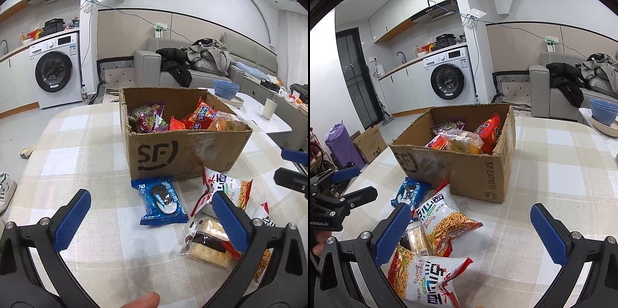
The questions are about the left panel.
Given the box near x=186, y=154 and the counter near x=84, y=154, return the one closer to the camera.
the box
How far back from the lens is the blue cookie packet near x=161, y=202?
~9.0 inches
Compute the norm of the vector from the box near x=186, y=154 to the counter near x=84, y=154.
~9.7 inches
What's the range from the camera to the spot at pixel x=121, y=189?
~10.8 inches
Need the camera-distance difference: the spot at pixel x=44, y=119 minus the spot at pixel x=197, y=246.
~53.1 inches
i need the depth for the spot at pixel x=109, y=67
~83.7 inches
